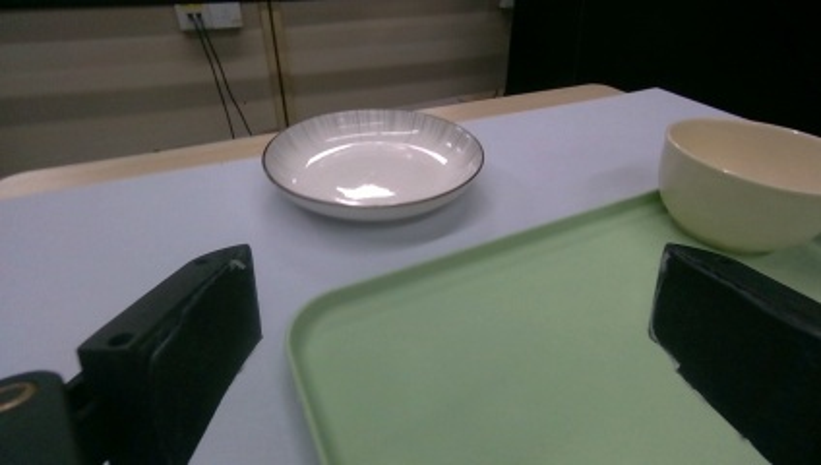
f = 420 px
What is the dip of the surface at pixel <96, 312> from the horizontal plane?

0 deg

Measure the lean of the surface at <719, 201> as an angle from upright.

12 deg

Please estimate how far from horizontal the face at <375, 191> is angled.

1 deg

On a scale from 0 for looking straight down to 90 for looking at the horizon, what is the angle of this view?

53 deg

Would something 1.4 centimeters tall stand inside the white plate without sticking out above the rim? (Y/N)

Y

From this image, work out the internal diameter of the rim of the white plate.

17.0 centimeters

